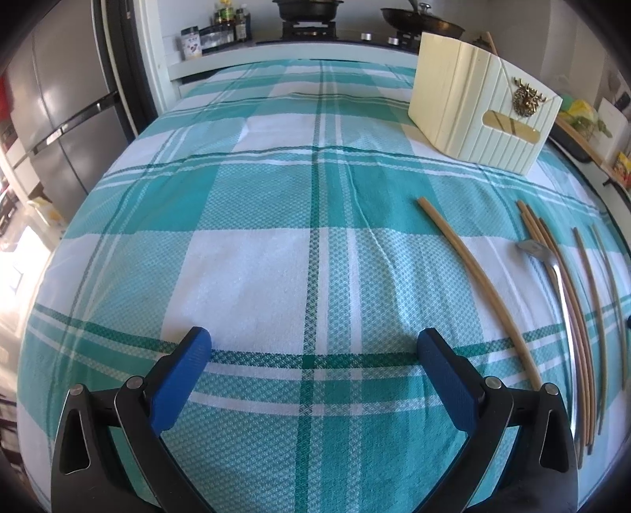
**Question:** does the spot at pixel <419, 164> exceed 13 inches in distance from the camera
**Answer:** No.

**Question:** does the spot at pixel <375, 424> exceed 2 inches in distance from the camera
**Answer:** Yes.

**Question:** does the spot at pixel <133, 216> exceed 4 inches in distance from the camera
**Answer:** Yes.

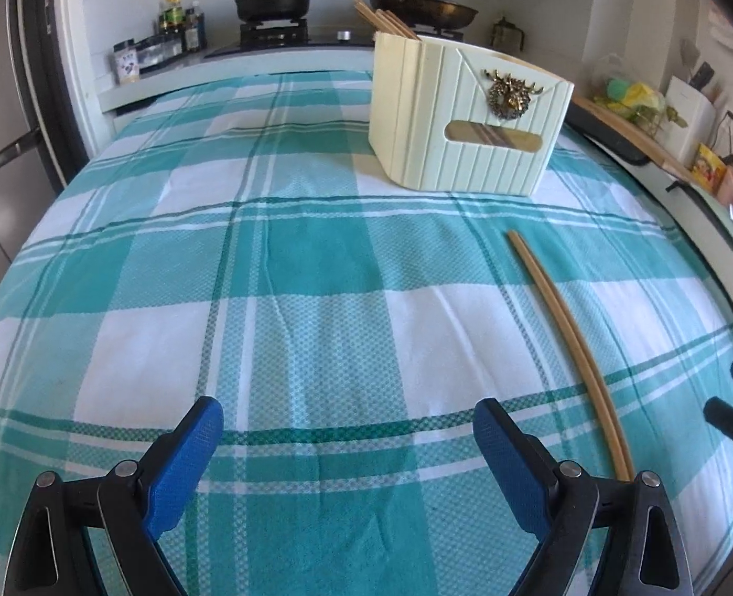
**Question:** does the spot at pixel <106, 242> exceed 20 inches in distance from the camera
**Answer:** No.

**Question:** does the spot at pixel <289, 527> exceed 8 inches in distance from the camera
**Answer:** No.

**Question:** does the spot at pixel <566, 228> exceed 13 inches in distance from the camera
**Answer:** No.

